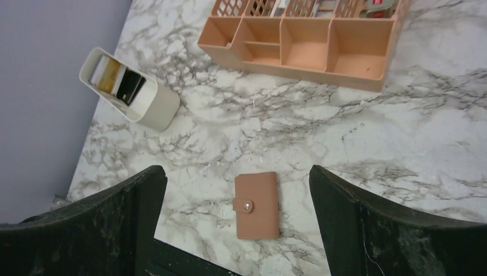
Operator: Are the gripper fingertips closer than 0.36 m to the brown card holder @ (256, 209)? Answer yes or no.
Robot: Yes
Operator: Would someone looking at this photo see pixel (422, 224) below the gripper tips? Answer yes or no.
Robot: Yes
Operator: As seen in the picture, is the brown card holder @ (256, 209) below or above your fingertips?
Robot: Below
